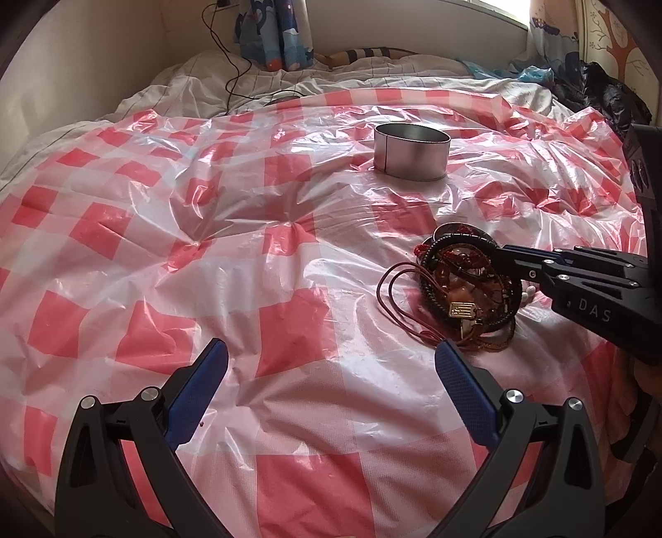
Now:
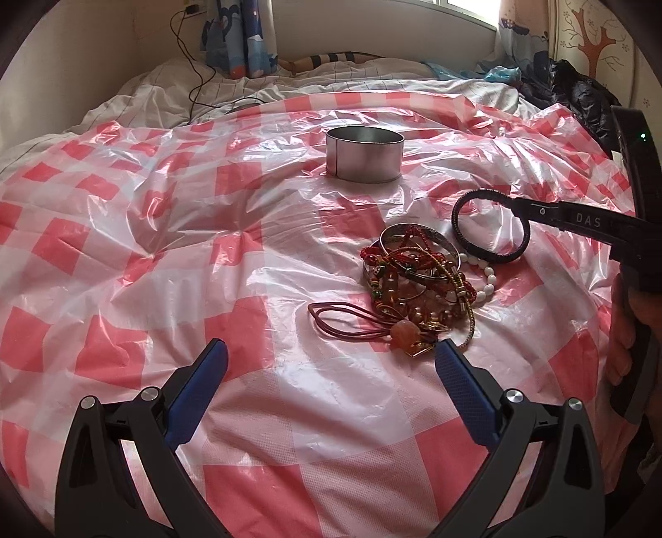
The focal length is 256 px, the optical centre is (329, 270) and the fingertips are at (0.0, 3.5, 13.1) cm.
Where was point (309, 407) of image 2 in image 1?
[372, 397]
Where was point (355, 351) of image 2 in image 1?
[413, 344]
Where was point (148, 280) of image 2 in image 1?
[196, 267]
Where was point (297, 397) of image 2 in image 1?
[360, 386]
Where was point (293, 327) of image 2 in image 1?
[354, 319]
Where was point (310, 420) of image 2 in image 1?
[372, 409]
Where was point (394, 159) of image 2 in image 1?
[441, 158]
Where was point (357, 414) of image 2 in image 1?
[416, 403]
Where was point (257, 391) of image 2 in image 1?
[319, 380]
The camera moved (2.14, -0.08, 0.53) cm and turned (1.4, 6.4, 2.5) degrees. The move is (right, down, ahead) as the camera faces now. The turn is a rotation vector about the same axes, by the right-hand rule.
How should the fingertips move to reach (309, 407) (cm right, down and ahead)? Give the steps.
Match in image 1: (372, 397)
Lens distortion: too large to triangulate
Depth ≈ 11.5 cm
Right of the camera ≈ -1.0 cm
Down from the camera ≈ 6.9 cm
Offset = (right, down, depth) - fingertips = (-1.0, 6.9, 11.5) - (0.0, 3.5, 13.1) = (-1.0, 3.4, -1.6) cm
Would the fingertips close on that exact spot? no
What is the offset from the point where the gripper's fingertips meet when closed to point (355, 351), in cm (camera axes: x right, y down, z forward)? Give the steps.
Match in image 1: (413, 344)
Lens distortion: too large to triangulate
Depth ≈ 14.2 cm
Right of the camera ≈ 1.5 cm
Down from the camera ≈ 4.7 cm
Offset = (right, down, depth) - fingertips = (1.5, 4.7, 14.2) - (0.0, 3.5, 13.1) = (1.5, 1.2, 1.1) cm
Would the fingertips close on that exact spot? maybe
